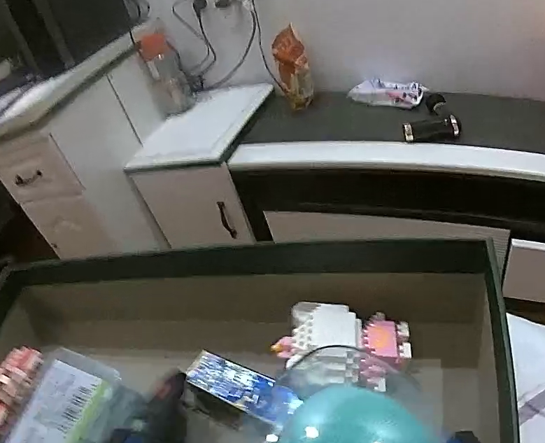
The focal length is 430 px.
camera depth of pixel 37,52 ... 0.974 metres
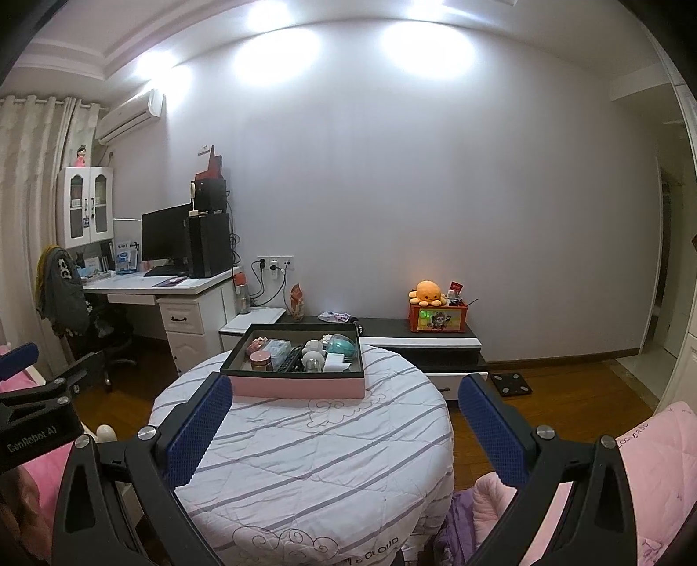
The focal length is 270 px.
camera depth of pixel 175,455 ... 0.058 metres
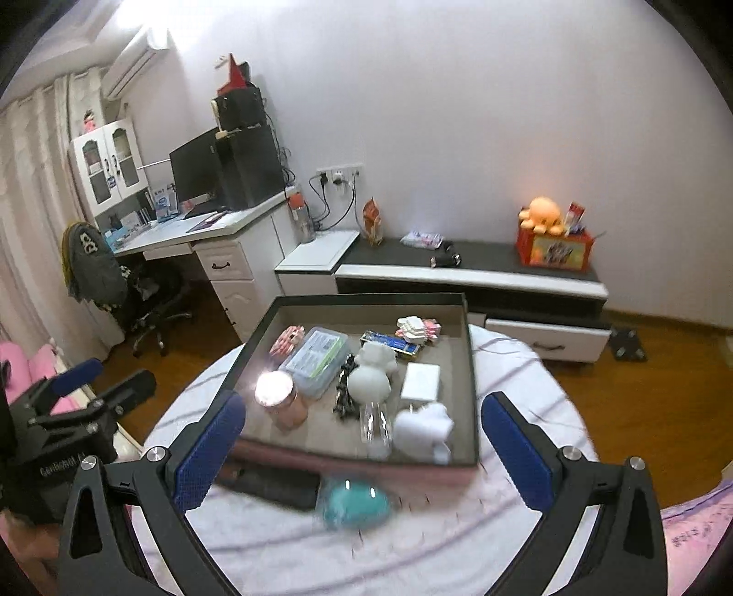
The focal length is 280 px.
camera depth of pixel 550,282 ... 0.940 metres
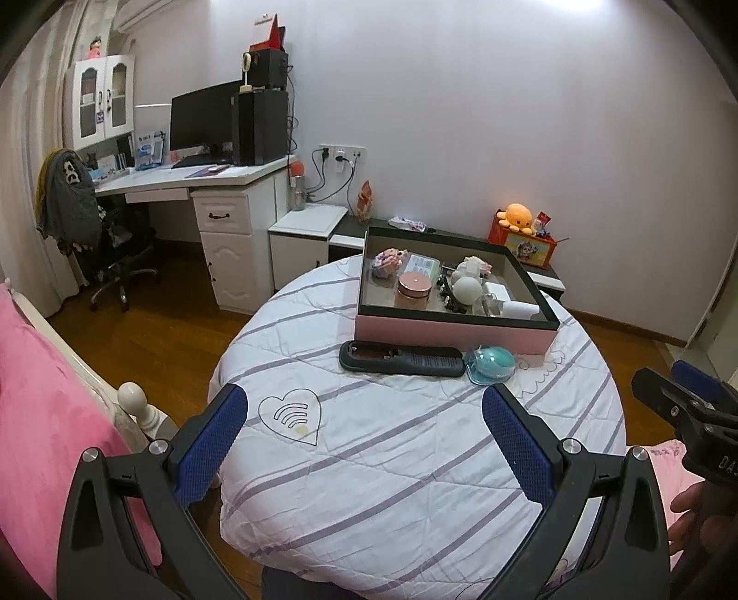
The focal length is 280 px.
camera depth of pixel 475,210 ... 1.411 metres
